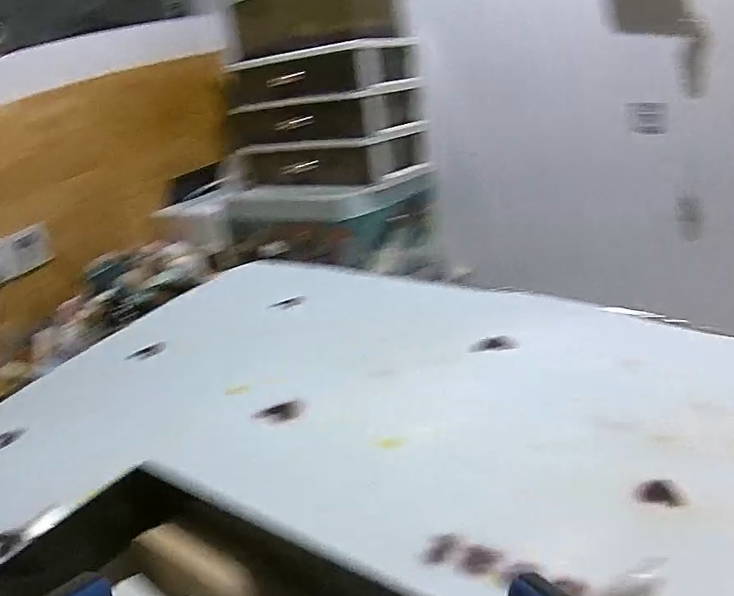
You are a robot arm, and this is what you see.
How far is pixel [653, 354] away from pixel [424, 11]? Use inches. Answer in a sentence.
In the real scene, pixel [653, 354] and pixel [424, 11] are separated by 36.9 inches, point to point.
Give me the depth of pixel [173, 15]. Use inches. Tell me briefly.
The camera depth at pixel [173, 15] is 57.2 inches.
Need depth of pixel [424, 11] from the camera. Use inches. Tell me briefly.
Pixel [424, 11] has a depth from the camera of 46.2 inches.
Determine whether pixel [653, 354] is located at a distance greater than 40 inches from the camera. Answer yes or no.
no
